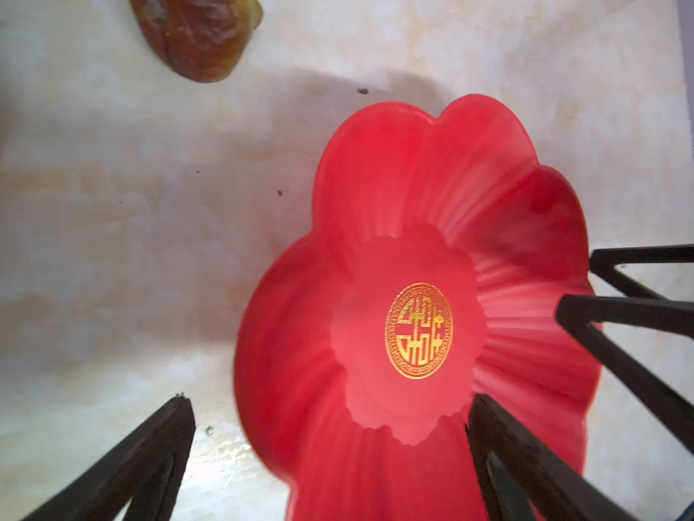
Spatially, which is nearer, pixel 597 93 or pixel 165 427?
pixel 165 427

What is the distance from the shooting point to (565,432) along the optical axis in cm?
20.0

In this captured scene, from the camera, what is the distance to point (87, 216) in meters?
0.120

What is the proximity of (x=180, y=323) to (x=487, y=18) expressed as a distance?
1.052 feet

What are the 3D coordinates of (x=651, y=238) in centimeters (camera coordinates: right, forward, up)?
(37.1, 38.4, 2.6)

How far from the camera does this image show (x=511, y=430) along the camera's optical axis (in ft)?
0.267

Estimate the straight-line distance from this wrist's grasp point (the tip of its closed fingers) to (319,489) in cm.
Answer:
6.7

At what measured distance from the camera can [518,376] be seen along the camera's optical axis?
0.223 metres

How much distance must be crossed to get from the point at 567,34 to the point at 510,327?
29.8 centimetres

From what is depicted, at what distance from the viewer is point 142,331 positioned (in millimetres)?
130

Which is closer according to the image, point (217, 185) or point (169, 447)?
point (169, 447)

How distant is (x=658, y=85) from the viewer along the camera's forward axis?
0.411 meters

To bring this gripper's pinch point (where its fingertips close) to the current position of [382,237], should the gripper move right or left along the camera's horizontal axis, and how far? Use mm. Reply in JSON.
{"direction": "right", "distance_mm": 30}

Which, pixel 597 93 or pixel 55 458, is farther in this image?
pixel 597 93

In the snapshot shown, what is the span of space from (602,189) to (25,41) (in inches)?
18.40

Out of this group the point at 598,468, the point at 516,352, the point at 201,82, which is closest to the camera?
the point at 201,82

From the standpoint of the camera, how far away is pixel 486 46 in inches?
9.84

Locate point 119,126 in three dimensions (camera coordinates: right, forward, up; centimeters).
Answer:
(-10.6, 12.5, 5.8)

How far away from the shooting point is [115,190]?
4.91 inches

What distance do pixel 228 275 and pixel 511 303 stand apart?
20.5 centimetres

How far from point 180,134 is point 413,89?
16.0 centimetres

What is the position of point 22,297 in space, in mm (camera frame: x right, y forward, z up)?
(-132, 109, -14)

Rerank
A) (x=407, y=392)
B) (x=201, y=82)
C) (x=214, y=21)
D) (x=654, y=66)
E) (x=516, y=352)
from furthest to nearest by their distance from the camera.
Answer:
(x=654, y=66), (x=516, y=352), (x=407, y=392), (x=201, y=82), (x=214, y=21)

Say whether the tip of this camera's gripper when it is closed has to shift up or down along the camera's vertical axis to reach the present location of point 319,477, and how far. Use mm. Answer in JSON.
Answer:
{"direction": "down", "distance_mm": 49}

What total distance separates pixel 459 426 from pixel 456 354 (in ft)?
0.148

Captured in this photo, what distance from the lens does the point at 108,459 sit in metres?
0.065

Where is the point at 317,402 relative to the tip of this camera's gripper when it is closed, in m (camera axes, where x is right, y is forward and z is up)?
(-0.009, 0.059, -0.023)
